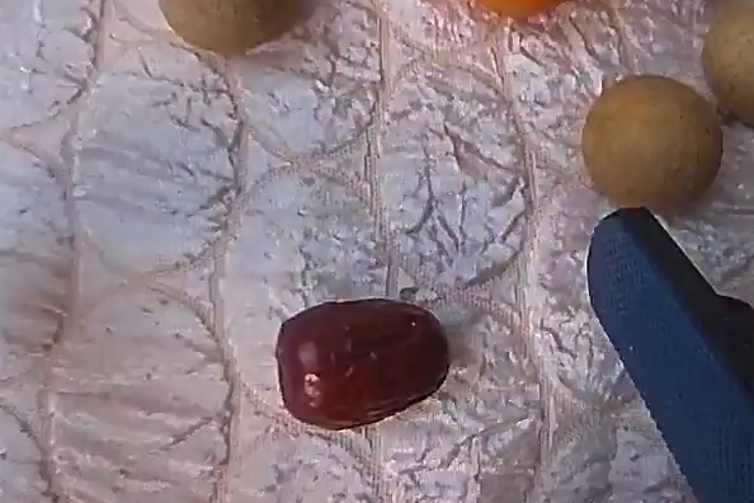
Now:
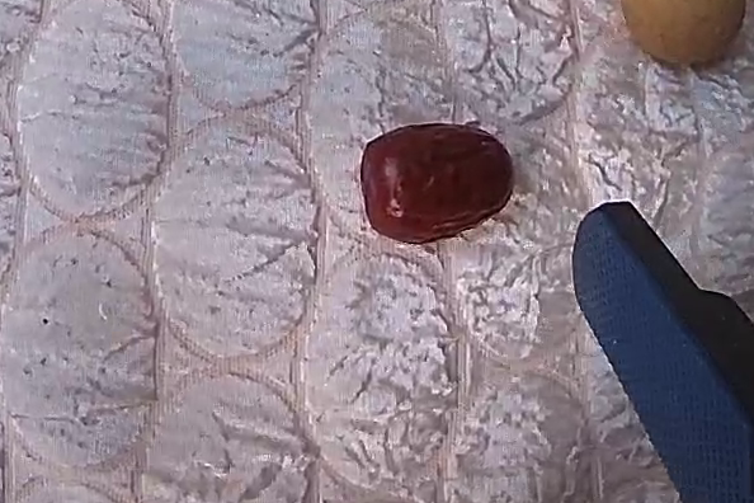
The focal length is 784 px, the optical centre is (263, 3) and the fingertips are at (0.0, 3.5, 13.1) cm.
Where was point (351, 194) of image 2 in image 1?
[268, 371]
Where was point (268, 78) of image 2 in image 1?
[179, 240]
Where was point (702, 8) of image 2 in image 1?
[675, 160]
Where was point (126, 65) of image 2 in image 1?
[25, 221]
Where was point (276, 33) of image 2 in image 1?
[189, 191]
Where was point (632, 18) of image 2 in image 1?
[595, 168]
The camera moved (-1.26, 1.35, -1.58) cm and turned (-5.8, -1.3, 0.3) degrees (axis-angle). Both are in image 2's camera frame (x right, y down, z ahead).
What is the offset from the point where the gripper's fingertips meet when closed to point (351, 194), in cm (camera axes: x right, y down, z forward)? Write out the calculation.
Same point in image 1: (268, 371)
Lens distortion: too large to triangulate
Estimated depth: about 14.4 cm
Right of the camera = (x - centre x) * depth / focal length = (351 - 263) * 14.4 / 784 = 1.6 cm
Down from the camera = (y - centre y) * depth / focal length = (194 - 3) * 14.4 / 784 = 3.5 cm
From the fingertips = (right, down, depth) - fingertips = (1.6, 3.5, 14.4) - (0.0, 3.5, 13.1) = (1.6, 0.0, 1.3) cm
Would closing now pinch that exact spot? maybe
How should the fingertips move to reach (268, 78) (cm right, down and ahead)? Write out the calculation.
Same point in image 1: (179, 240)
Lens distortion: too large to triangulate
Estimated depth: about 15.2 cm
Right of the camera = (x - centre x) * depth / focal length = (268 - 263) * 15.2 / 784 = 0.1 cm
Down from the camera = (y - centre y) * depth / focal length = (78 - 3) * 15.2 / 784 = 1.5 cm
From the fingertips = (right, down, depth) - fingertips = (0.1, 1.5, 15.2) - (0.0, 3.5, 13.1) = (0.1, -2.0, 2.1) cm
Would closing now pinch that exact spot? no
